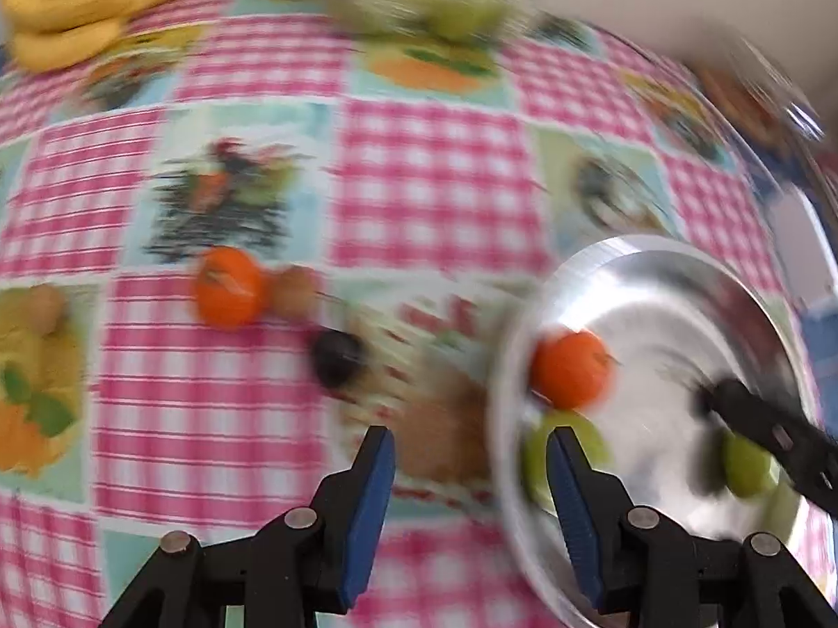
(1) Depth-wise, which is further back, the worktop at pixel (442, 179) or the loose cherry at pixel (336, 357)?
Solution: the worktop
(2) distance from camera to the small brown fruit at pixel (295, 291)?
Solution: 17.5 centimeters
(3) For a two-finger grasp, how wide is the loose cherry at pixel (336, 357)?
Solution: 2.5 centimeters
